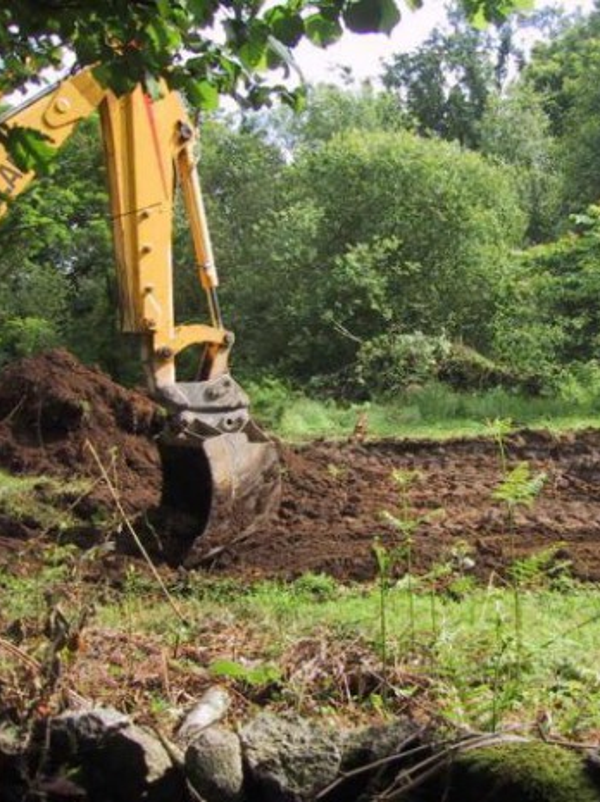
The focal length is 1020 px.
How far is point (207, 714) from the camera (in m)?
3.371
